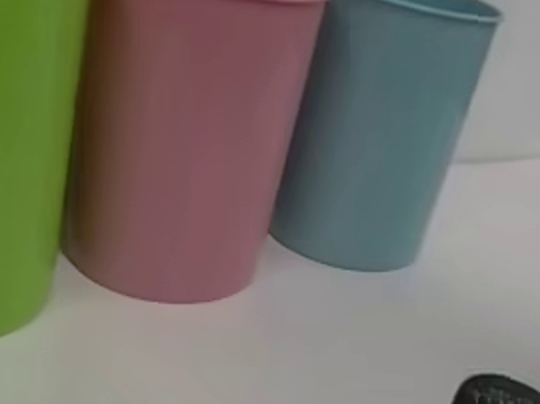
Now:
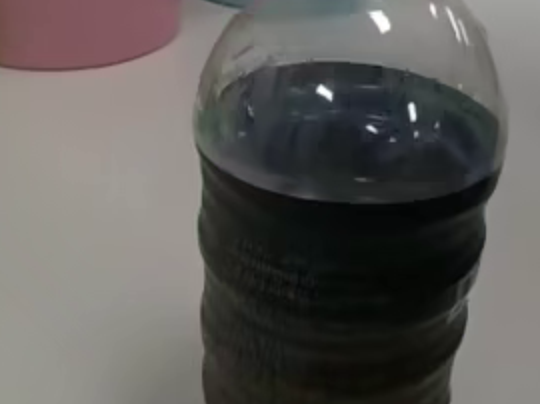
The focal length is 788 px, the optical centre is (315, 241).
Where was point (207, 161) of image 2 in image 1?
out of view
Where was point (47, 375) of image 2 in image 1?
out of view
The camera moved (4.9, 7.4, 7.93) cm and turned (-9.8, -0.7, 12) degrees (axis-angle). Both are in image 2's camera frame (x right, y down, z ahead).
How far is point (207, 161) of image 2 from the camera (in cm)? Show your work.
In image 1: out of view, so can't triangulate
Depth ≈ 16.5 cm
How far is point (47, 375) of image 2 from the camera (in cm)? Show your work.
In image 1: out of view, so can't triangulate
Depth ≈ 27.3 cm
